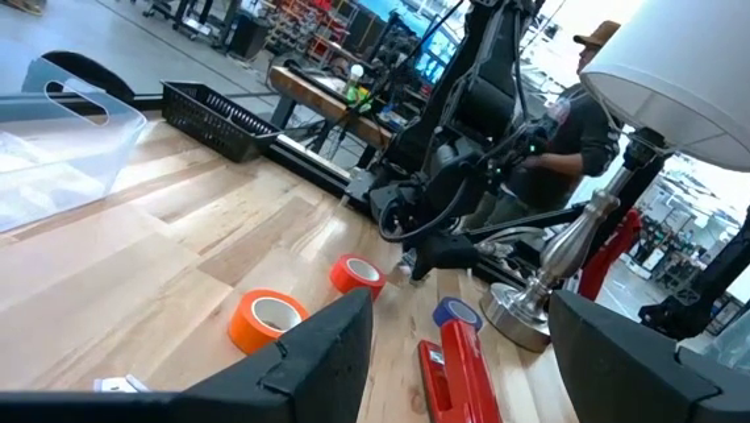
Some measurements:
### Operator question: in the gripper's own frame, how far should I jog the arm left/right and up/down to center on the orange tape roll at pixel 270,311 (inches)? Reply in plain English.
You'd move 5.6 in left and 4.9 in down.

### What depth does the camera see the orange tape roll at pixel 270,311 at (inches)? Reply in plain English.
14.3 in or so.

